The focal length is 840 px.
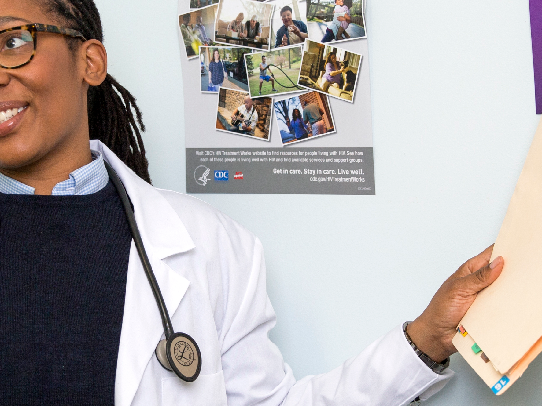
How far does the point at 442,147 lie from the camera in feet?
4.38

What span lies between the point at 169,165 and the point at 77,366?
1.58ft

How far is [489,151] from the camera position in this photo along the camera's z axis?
51.7 inches

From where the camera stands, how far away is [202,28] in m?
1.41

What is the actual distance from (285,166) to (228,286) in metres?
0.24

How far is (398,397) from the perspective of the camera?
4.08 feet

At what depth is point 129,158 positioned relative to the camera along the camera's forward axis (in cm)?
145

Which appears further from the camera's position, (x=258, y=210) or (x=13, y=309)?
(x=258, y=210)

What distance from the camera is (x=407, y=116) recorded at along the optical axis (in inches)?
52.9

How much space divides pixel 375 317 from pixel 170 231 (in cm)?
38

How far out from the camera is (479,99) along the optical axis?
1.31m

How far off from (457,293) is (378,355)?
0.15 metres

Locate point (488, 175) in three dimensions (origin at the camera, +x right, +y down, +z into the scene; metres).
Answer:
(0.33, -0.04, 1.32)

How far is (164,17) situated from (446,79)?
1.61ft

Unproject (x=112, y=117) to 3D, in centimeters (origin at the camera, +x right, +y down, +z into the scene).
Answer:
(-28, -15, 144)

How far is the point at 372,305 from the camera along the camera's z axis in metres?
1.40

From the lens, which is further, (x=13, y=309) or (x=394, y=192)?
(x=394, y=192)

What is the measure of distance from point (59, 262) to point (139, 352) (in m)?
0.17

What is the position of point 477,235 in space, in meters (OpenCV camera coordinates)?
(0.31, 0.05, 1.33)

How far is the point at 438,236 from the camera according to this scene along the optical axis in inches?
53.1

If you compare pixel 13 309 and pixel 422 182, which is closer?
pixel 13 309
